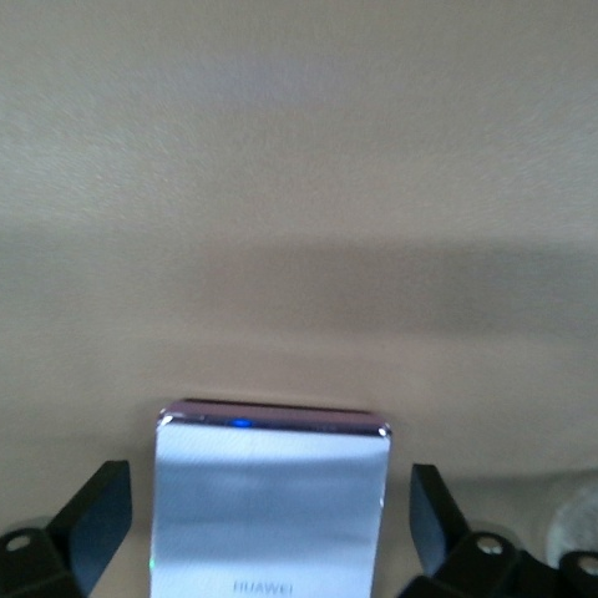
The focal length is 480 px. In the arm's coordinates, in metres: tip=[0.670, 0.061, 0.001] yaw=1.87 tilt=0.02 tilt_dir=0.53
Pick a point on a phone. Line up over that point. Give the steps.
Phone: at (270, 498)
Where the gripper would land: (275, 476)
Error right in the image ≈ -0.001 m
Error up in the image ≈ -0.004 m
Image right, in the arm's axes = (cos(yaw), sin(yaw)) = (cos(1.87), sin(1.87)) = (-0.295, 0.956)
Image up, in the arm's axes = (-sin(yaw), cos(yaw)) = (-0.956, -0.295)
Move = error right * image right + error up * image up = -0.001 * (-0.295, 0.956) + (-0.004) * (-0.956, -0.295) = (0.004, 0.000) m
Goal = tip + move = (0.670, 0.061) + (0.004, 0.000) = (0.674, 0.061) m
Length of the move = sqrt(0.004^2 + 0.000^2) = 0.004 m
Lined up before moving (within 0.02 m)? 0.004 < 0.02, so yes
